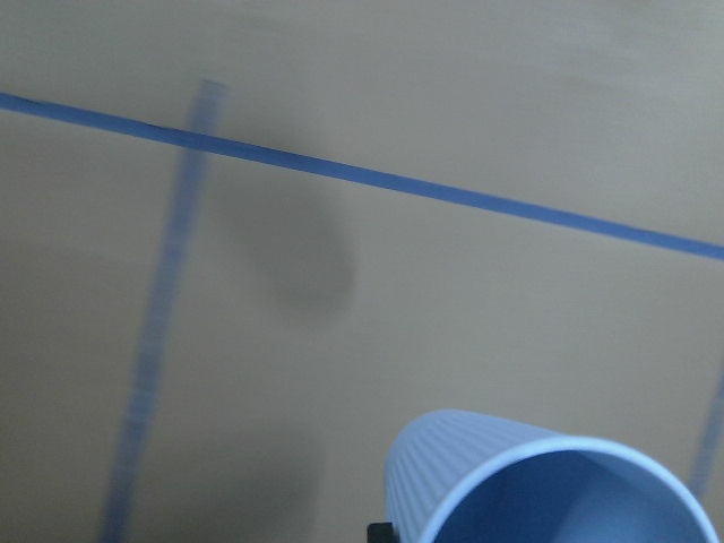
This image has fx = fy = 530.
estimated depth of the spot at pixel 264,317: 34 centimeters
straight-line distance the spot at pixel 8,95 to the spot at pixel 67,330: 15 centimeters
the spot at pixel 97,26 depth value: 32 centimeters
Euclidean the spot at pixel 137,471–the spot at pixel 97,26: 28 centimeters
